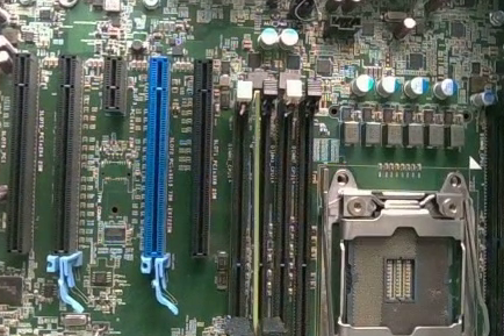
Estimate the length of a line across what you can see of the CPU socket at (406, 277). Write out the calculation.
Real size ≈ 7.8 cm
Endpoints: (319, 276), (479, 278)
Size in the image = sqrt((479 - 319)^2 + (278 - 276)^2) = 160 px
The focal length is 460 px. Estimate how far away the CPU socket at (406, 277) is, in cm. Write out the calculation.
Distance = focal length * real size / size in the image = 460 * 7.8 / 160 = 22.4 cm
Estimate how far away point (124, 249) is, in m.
0.214
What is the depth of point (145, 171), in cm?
21.4
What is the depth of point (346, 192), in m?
0.218
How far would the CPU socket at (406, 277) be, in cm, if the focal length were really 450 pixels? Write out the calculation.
Distance = focal length * real size / size in the image = 450 * 7.8 / 160 = 21.9 cm
